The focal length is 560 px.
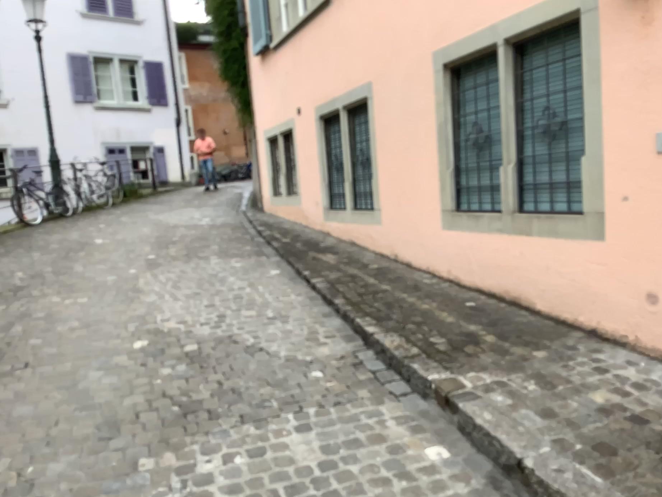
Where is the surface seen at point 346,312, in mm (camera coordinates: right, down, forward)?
(111, 455, 4030)

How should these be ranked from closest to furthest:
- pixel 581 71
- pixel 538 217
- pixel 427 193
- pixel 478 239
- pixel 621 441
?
1. pixel 621 441
2. pixel 581 71
3. pixel 538 217
4. pixel 478 239
5. pixel 427 193

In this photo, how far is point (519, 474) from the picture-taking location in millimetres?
2206

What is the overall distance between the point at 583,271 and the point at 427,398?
1263 millimetres

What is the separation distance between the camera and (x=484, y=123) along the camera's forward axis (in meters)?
4.12

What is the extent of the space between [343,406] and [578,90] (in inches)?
86.5

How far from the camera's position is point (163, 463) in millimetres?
2345

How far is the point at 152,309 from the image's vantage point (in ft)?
14.3

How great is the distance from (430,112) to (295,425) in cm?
293

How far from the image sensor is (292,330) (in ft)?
12.5

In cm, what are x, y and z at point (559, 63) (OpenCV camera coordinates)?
(136, -110, 339)

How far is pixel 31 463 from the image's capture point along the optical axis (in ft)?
7.70

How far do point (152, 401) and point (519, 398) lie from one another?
1.80 metres

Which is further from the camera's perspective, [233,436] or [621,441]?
[233,436]

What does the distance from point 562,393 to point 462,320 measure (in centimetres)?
108

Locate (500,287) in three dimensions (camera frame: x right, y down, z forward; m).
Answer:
(1.20, 0.28, 4.02)

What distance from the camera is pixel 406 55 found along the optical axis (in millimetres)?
4880

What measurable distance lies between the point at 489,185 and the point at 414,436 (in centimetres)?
219

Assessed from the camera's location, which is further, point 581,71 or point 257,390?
point 581,71

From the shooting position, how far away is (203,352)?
3.49m

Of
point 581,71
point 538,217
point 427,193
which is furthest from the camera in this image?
point 427,193

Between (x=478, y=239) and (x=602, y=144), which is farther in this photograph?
(x=478, y=239)

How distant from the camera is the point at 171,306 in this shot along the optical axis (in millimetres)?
4399
